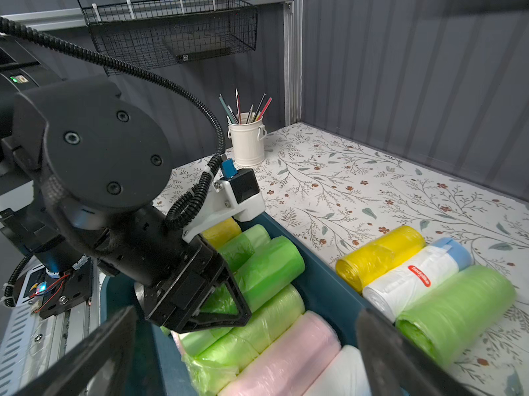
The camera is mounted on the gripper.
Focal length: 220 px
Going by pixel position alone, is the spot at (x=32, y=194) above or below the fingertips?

The spot at (x=32, y=194) appears above the fingertips in the image.

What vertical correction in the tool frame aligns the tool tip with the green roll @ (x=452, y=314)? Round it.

The TCP, moving up or down in the tool frame to center on the green roll @ (x=452, y=314), needs to go 0.12 m down.

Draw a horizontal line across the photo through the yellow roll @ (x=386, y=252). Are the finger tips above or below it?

In the photo, the finger tips are below the yellow roll @ (x=386, y=252).

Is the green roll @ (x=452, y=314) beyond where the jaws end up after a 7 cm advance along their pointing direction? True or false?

True

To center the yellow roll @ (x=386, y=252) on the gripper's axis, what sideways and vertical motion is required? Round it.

The gripper should go 0.19 m right and 0.12 m down.

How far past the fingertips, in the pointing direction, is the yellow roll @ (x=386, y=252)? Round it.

0.18 m or so.

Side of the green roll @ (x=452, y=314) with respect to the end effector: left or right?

Right, no doubt.

